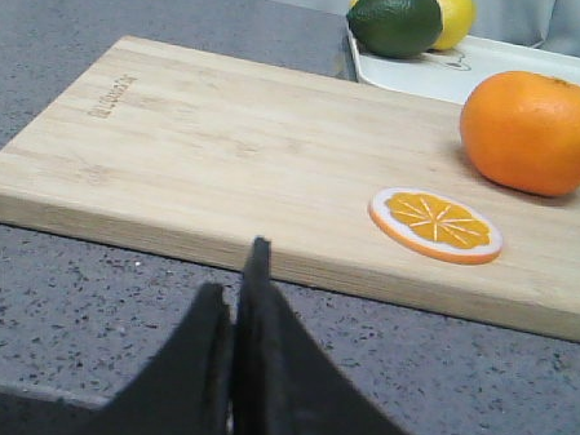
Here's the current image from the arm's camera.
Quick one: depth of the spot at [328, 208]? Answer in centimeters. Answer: roughly 28.7 cm
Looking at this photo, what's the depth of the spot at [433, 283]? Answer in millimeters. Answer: roughly 256 mm
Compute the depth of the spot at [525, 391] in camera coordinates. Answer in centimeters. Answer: roughly 23.5 cm
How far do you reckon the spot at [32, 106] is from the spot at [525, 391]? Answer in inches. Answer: roughly 11.2 in
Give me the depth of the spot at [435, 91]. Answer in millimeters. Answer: roughly 541 mm
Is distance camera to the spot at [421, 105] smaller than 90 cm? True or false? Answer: true
